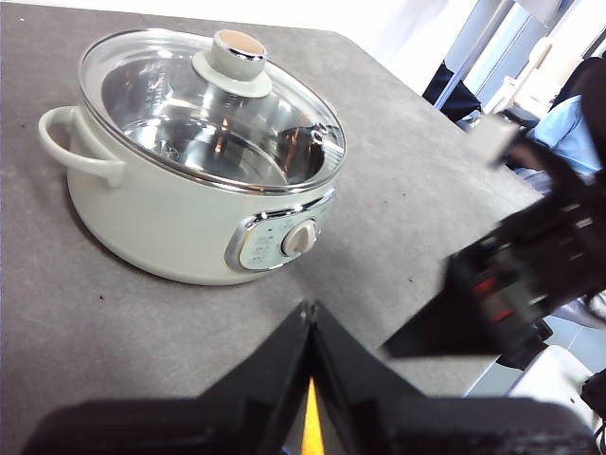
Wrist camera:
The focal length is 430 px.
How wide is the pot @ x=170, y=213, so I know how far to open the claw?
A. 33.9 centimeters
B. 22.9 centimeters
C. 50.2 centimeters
B
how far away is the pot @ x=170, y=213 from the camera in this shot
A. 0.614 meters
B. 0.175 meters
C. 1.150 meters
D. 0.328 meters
D
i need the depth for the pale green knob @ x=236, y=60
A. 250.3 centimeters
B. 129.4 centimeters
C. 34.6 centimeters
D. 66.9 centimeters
C
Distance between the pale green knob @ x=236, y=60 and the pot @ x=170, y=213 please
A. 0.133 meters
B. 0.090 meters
A
